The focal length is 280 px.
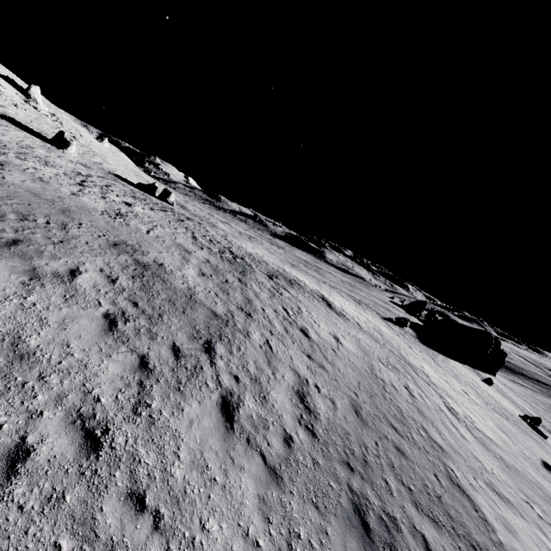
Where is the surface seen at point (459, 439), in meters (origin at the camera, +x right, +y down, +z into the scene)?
(9.39, 8.38, 14.08)

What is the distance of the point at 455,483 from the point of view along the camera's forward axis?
392 inches

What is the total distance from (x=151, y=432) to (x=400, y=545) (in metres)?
6.55

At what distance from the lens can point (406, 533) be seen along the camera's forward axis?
7035 millimetres

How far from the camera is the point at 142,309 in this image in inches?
360

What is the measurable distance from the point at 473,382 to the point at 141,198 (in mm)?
44627

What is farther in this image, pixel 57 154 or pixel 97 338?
pixel 57 154

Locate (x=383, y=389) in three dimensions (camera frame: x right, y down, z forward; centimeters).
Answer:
(545, 575, 1390)

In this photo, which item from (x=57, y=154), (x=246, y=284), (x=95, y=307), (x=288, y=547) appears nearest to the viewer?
(x=288, y=547)

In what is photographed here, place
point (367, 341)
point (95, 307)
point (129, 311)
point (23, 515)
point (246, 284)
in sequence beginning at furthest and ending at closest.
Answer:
point (367, 341), point (246, 284), point (129, 311), point (95, 307), point (23, 515)

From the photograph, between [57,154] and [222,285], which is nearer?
[222,285]

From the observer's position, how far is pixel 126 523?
4336mm

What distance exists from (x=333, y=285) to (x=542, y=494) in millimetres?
35735

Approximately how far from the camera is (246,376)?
29.3 ft

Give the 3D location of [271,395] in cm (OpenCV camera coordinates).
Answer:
(-12, 385, 883)

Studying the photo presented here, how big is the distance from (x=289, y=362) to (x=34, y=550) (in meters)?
8.30

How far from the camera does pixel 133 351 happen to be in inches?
290

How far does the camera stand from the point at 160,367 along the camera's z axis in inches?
291

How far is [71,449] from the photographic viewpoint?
475cm

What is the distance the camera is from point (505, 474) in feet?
45.9

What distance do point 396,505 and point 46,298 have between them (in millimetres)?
10996

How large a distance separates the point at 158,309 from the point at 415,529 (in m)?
9.80

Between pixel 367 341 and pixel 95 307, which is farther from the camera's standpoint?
pixel 367 341
